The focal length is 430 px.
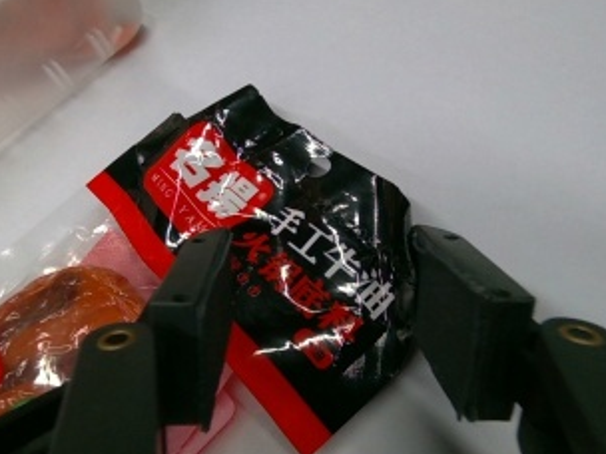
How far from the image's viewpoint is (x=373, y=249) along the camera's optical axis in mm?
118

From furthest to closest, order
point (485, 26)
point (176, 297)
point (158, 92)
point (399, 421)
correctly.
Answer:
point (158, 92), point (485, 26), point (399, 421), point (176, 297)

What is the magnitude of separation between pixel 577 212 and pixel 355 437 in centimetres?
8.5

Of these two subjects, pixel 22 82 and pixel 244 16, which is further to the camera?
pixel 244 16

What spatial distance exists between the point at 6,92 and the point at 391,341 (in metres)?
0.190

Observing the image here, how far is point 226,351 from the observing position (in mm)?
105

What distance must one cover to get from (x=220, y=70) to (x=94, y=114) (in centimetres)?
6.2

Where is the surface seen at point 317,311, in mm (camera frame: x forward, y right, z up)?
(111, 4, -22)

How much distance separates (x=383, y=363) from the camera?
10.6 cm

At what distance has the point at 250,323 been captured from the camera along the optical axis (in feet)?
0.364

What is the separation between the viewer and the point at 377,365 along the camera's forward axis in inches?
4.17

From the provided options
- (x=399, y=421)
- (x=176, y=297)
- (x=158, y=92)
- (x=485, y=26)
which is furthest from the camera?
(x=158, y=92)

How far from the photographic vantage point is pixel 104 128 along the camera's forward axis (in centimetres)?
18.9

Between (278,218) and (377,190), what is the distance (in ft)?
0.100

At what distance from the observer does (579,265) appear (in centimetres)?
11.4

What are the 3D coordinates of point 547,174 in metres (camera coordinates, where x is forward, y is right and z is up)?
(0.130, 0.071, 0.015)

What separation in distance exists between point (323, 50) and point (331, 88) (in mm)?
24

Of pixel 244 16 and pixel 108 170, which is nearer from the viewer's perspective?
pixel 108 170

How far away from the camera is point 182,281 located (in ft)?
0.248

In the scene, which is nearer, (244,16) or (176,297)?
(176,297)

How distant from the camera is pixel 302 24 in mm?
196

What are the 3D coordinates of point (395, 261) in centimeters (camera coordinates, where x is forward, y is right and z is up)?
(11.5, 2.4, -0.9)

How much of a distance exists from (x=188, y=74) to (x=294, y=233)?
0.367ft
